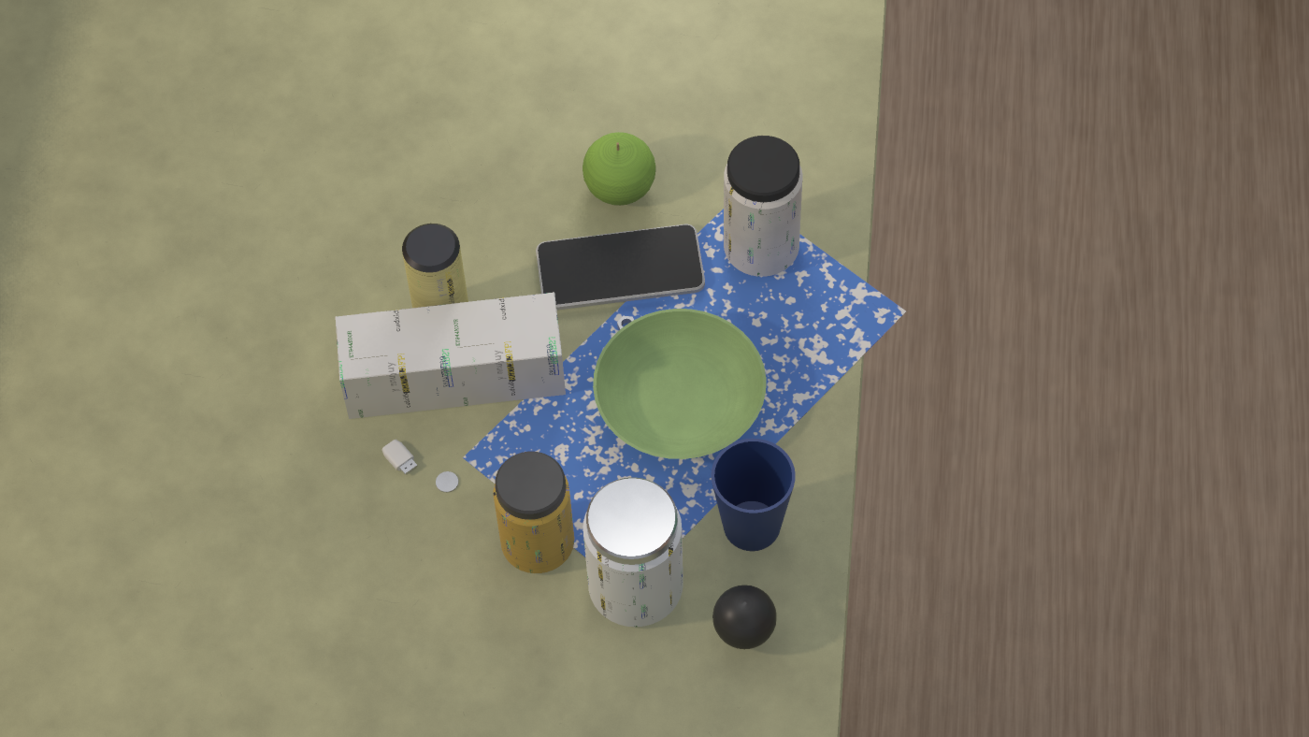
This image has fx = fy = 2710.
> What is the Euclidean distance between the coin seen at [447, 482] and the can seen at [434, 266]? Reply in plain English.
I'd say 0.20 meters.
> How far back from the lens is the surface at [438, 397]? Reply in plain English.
It's roughly 2.52 meters from the lens.
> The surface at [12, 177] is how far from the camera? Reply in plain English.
Approximately 2.68 meters.
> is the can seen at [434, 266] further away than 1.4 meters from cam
Yes.
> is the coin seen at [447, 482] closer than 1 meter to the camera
No.
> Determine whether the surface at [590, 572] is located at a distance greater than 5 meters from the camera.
No.
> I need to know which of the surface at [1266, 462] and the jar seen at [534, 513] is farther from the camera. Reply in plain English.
The surface at [1266, 462], I'd say.
